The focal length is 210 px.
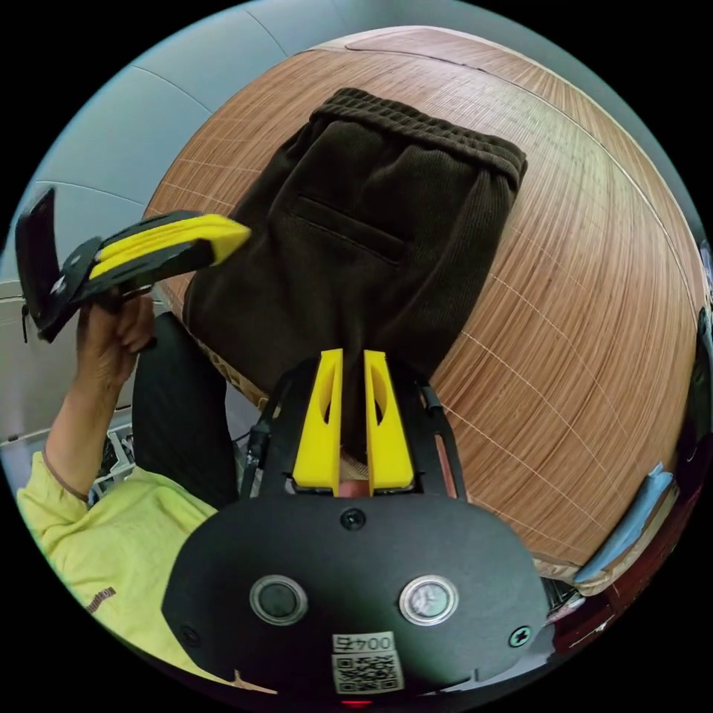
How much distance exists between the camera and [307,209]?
14.4 centimetres

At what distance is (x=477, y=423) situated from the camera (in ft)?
0.596

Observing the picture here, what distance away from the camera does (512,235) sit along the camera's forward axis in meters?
0.156

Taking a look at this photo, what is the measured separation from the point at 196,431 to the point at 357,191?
0.436 metres

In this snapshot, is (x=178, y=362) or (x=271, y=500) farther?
(x=178, y=362)

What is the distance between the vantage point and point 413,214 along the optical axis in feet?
0.397

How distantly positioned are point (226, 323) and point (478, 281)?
0.728 feet

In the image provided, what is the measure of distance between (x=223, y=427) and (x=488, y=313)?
0.504 m

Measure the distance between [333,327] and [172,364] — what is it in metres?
0.336

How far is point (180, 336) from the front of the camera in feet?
0.974

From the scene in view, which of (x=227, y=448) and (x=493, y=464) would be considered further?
(x=227, y=448)

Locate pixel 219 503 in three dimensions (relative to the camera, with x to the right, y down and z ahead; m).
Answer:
(-0.268, 0.273, 0.288)

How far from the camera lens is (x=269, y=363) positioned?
0.182m

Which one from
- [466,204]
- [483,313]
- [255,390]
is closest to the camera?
[466,204]

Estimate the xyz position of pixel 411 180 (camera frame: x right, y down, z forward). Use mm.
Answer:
(39, -130, 112)

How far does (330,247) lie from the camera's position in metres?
0.151

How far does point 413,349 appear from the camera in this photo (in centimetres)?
14.1

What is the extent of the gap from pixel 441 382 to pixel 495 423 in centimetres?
7.5

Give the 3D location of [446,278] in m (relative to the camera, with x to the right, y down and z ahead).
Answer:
(0.057, -0.053, 0.120)

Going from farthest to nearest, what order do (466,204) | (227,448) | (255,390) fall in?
1. (227,448)
2. (255,390)
3. (466,204)

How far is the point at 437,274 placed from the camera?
4.76 inches

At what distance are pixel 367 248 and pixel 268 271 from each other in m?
0.089
